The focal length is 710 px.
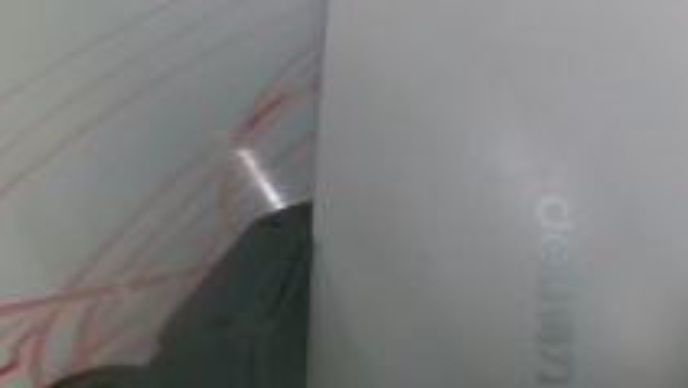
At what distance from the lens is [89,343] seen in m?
0.125

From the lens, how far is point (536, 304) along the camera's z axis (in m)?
0.081

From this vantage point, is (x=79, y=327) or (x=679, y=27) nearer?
(x=679, y=27)

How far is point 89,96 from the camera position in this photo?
0.436 ft

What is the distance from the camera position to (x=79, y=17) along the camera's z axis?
136 mm

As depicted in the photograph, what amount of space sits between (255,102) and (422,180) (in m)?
0.048

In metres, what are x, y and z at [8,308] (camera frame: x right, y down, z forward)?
(-0.055, 0.019, 0.129)

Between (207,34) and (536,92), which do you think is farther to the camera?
(207,34)

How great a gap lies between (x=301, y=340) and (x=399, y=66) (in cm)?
3.6

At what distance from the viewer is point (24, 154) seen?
13.4 cm

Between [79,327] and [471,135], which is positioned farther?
[79,327]

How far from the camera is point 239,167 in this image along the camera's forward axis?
0.410ft

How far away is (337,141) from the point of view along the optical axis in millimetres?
92

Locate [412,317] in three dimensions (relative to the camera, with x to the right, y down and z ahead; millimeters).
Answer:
(8, 15, 84)

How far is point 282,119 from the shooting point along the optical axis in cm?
12.5

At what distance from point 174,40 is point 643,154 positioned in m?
0.085

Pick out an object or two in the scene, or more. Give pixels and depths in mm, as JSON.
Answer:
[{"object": "smooth white rounded-rectangle eraser", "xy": [552, 242], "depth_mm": 82}]

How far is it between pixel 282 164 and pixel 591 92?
0.185 feet
